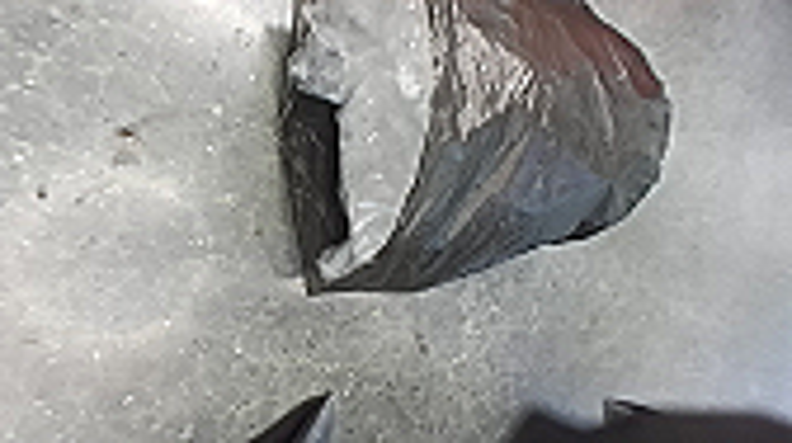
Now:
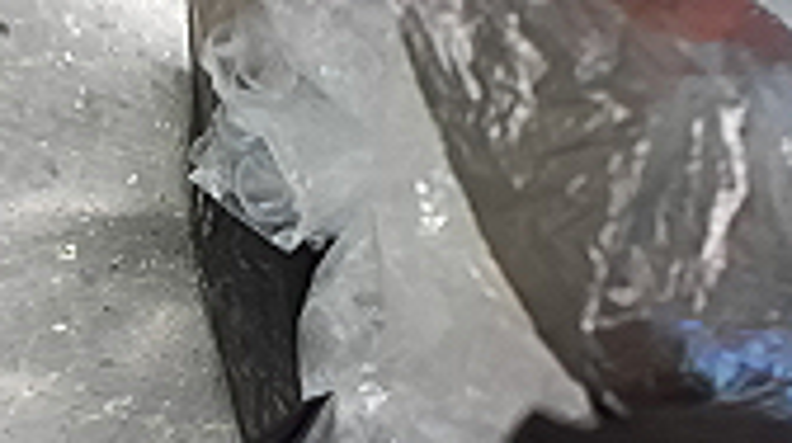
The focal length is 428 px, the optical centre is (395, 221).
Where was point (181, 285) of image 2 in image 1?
[277, 150]
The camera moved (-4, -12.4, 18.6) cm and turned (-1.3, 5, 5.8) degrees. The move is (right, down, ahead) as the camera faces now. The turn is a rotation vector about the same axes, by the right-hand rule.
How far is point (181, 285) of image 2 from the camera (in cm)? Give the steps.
Same point in image 1: (277, 150)
Lens distortion: small
With the camera's turn undone = (277, 150) rotated by (1.3, -5, -5.8) degrees = (228, 152)
Disparity in y = 152 − 285 = -133 px
Pixels from centre = 152 − 221 = -69 px
Depth = (focal length × move down − pixels from centre × move ahead) ÷ disparity = (428 × (-12.4) − (-69) × 18.6) ÷ (-133) = (-5307.2 − (-1283.4)) ÷ (-133) = -4023.8 ÷ (-133) = 30.3 cm
